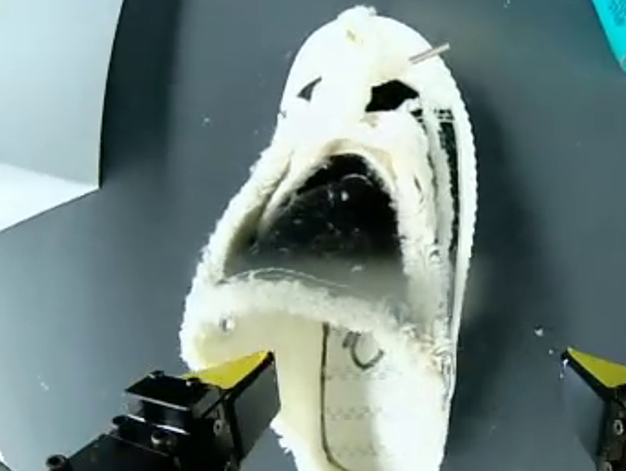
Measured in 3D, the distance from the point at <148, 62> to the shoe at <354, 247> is 25.9 centimetres.
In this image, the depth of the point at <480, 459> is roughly 18.3 centimetres.
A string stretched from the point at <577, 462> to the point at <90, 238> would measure 38.0 centimetres.
